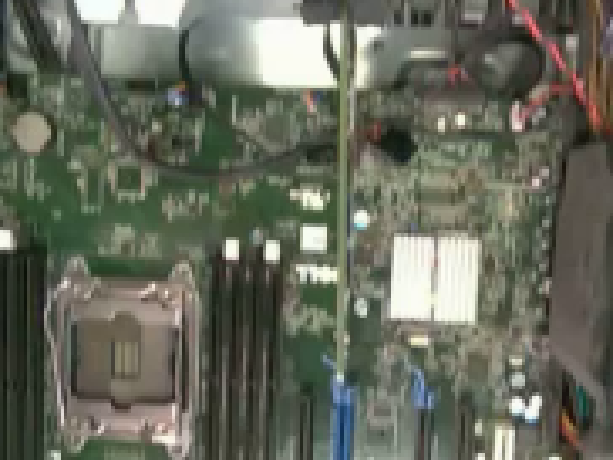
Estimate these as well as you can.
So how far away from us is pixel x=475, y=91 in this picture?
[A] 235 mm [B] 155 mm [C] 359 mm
C
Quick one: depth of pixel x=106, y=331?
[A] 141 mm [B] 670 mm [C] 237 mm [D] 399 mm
D
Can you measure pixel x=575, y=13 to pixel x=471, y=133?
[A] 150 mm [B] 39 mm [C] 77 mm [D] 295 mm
C
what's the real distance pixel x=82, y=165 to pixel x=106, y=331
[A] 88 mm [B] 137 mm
A
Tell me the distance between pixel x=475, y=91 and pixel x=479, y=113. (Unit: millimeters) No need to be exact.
11 mm.
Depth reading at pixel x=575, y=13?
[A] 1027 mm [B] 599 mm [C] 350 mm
C
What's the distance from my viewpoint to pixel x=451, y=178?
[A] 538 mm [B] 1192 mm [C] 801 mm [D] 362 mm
D
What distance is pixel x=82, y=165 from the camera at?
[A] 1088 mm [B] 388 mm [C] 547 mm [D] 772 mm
B
